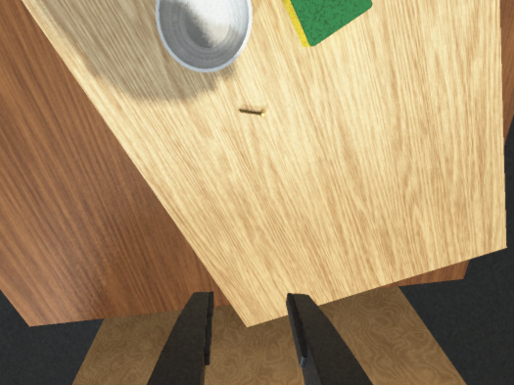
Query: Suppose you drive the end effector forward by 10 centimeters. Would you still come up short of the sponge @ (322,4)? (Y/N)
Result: Y
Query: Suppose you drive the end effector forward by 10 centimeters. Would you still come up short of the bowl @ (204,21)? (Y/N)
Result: Y
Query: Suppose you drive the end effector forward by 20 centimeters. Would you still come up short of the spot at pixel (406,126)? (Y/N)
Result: Y
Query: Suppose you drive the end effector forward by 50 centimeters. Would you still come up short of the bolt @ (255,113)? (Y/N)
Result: N
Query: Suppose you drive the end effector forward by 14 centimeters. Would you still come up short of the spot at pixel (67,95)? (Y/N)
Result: Y
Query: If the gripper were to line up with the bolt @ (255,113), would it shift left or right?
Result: Right
